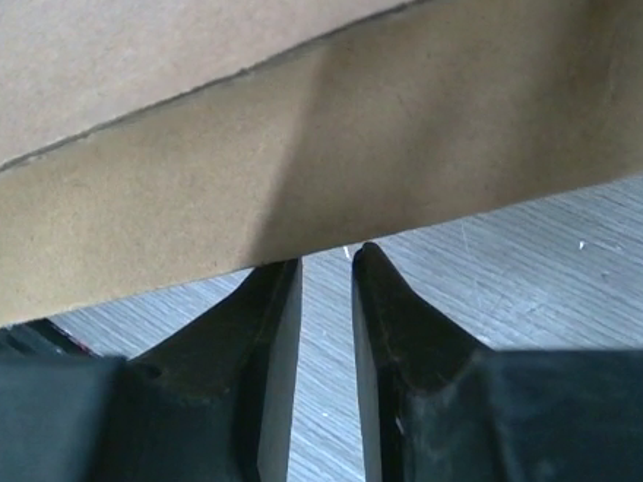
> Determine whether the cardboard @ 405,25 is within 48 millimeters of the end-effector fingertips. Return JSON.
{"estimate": false}
